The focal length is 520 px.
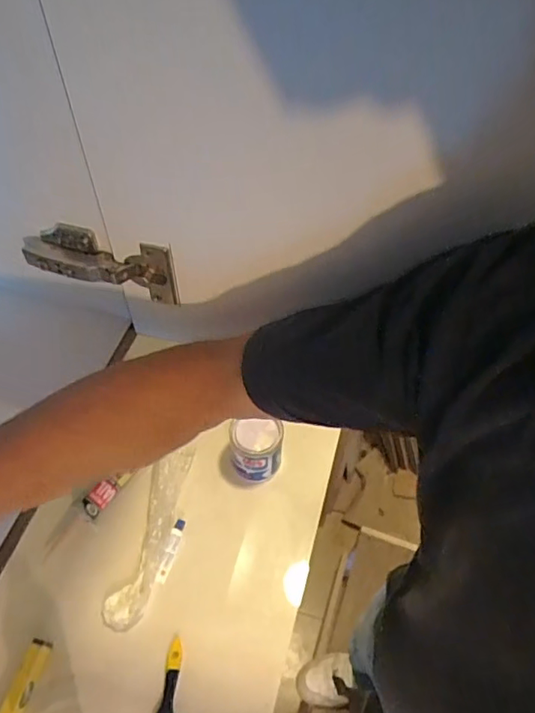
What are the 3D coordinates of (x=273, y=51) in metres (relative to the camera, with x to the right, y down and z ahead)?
(0.002, -0.124, 0.212)

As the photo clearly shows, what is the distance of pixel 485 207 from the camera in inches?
12.32

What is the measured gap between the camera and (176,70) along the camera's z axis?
23.2 cm

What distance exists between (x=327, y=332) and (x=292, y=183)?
10.4 cm

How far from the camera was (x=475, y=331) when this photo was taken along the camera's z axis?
237 millimetres

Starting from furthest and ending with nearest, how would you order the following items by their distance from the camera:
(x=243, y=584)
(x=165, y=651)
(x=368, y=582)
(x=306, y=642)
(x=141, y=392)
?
(x=306, y=642), (x=368, y=582), (x=243, y=584), (x=165, y=651), (x=141, y=392)

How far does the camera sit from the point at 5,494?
298 millimetres

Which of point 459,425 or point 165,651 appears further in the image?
point 165,651

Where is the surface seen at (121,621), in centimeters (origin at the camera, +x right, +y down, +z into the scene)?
(-24.6, 44.5, 87.6)

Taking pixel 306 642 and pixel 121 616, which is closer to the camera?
pixel 121 616

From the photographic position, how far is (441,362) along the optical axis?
0.831 feet

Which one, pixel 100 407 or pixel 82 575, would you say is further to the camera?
pixel 82 575

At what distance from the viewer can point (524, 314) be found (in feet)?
0.738

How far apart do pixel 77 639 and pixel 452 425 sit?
34.09 inches

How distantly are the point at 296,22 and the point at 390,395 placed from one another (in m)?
0.176

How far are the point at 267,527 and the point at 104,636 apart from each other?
1.125 ft

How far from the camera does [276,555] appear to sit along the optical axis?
1.010 meters

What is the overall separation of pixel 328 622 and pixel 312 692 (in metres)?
0.542

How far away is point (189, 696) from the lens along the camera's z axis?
2.724 feet

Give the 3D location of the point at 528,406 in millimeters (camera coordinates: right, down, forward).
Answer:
(106, 20, 213)

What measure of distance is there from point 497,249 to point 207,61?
0.153 metres

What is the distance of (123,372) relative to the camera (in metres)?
0.353

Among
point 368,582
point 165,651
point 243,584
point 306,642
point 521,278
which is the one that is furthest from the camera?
point 306,642
